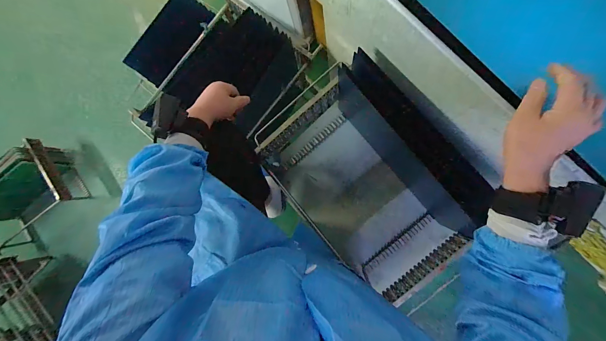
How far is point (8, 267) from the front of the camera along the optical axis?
144.5 centimetres

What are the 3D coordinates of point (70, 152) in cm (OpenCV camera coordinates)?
(-148.1, -11.7, 171.5)

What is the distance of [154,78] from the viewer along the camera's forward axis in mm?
1308

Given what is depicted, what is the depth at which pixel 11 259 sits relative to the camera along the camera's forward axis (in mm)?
1463

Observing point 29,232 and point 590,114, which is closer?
point 590,114

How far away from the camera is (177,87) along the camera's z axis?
990mm

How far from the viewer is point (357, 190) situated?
969mm

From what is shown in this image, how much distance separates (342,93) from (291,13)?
2.048 feet

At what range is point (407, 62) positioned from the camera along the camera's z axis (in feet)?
1.908

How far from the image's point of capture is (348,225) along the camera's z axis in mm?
956

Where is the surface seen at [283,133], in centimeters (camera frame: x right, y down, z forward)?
(-5.5, -10.7, 77.1)

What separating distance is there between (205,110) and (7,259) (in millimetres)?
1783

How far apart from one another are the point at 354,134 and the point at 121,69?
1819 mm

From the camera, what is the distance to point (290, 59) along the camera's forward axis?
3.063 feet

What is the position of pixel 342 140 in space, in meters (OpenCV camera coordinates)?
(0.143, -0.110, 0.971)

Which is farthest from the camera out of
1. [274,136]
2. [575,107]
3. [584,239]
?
[274,136]

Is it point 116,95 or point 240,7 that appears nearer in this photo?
point 240,7

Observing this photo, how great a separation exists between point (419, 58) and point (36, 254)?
223.3 centimetres

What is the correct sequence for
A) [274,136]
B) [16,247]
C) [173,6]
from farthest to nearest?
[16,247]
[173,6]
[274,136]

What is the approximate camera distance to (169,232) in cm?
34.8

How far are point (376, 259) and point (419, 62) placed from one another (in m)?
0.633

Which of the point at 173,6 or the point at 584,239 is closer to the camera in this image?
the point at 584,239

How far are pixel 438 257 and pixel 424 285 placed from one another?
0.087 meters
